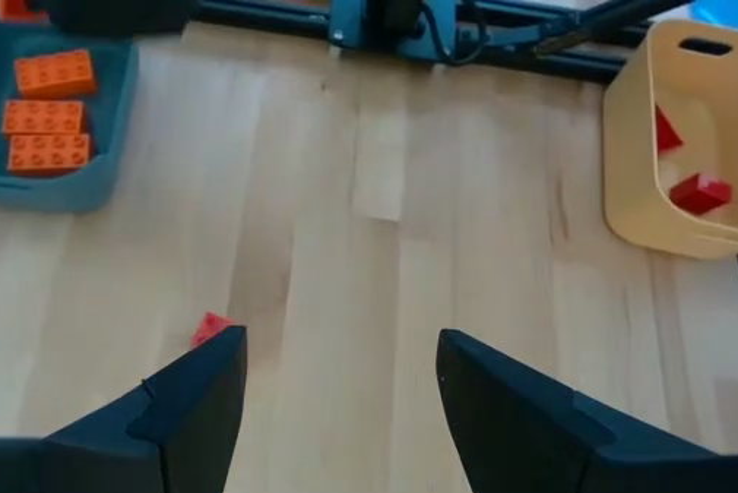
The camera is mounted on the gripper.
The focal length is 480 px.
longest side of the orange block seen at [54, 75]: 0.067 metres
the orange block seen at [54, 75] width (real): 0.038 metres
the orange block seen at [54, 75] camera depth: 0.423 metres
